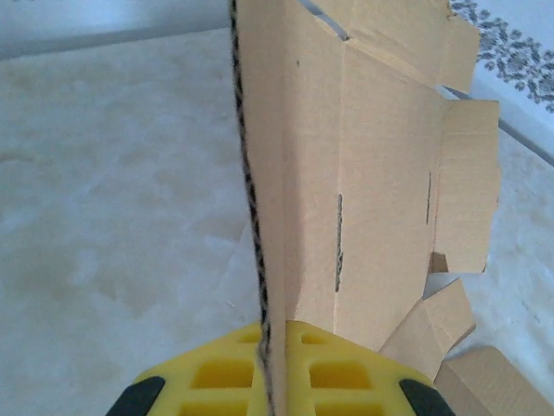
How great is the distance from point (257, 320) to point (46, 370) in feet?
0.398

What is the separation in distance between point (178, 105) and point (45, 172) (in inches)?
5.51

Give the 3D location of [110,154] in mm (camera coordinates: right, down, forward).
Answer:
(-134, -43, 292)

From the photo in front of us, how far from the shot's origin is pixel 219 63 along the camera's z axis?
427 millimetres

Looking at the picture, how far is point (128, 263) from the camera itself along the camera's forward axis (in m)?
0.241

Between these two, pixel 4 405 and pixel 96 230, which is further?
pixel 96 230

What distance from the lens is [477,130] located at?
27.8cm

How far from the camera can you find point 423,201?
0.254 metres

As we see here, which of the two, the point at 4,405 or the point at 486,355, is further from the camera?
the point at 486,355

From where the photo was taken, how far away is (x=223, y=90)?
397 millimetres

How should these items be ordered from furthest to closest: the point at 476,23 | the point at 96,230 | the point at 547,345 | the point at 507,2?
the point at 476,23
the point at 507,2
the point at 547,345
the point at 96,230

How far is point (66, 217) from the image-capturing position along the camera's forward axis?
0.248 metres

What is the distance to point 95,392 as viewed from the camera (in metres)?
0.192

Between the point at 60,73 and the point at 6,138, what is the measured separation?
0.093 m

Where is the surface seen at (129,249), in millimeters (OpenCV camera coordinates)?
(-100, 28, 248)

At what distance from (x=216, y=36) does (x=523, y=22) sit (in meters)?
0.477

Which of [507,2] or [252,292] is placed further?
[507,2]

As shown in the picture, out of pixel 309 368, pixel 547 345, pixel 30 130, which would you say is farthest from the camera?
pixel 547 345

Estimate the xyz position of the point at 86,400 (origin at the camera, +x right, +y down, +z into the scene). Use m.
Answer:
(-0.099, 0.100, 0.188)

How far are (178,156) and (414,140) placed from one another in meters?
0.192

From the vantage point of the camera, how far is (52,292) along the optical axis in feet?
0.707

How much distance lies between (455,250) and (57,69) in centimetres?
38.8

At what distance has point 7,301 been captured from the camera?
20.5cm
